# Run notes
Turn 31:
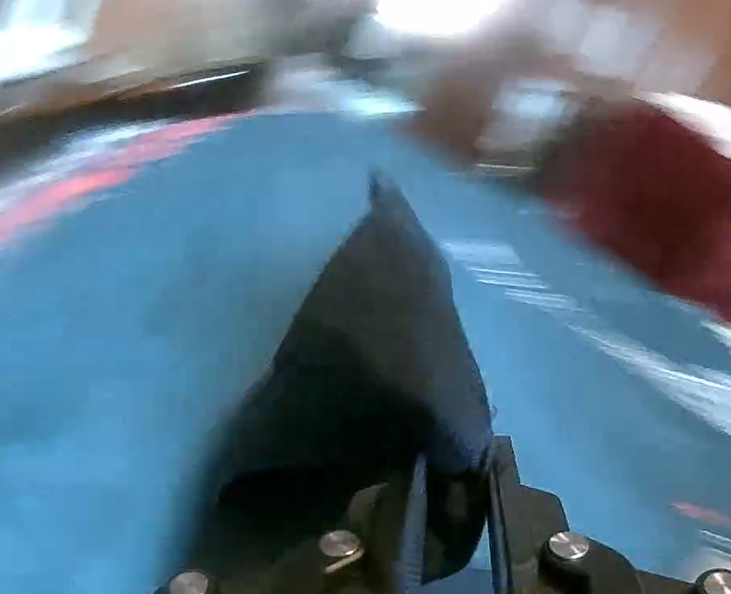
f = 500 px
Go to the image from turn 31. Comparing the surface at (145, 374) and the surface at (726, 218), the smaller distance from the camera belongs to the surface at (145, 374).
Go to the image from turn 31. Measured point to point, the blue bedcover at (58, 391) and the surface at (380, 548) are 9 inches apart.
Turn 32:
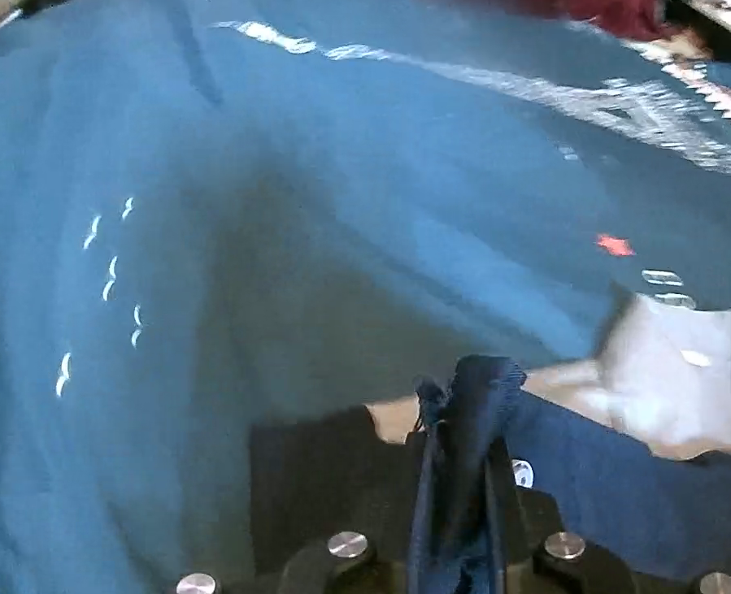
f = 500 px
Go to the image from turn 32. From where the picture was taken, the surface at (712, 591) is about 2 inches away.
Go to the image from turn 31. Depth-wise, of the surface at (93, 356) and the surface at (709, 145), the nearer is the surface at (93, 356).
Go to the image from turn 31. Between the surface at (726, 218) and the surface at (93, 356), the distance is 53 inches.
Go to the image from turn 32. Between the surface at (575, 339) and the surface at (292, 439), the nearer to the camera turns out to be the surface at (292, 439).
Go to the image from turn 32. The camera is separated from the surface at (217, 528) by 6 inches.
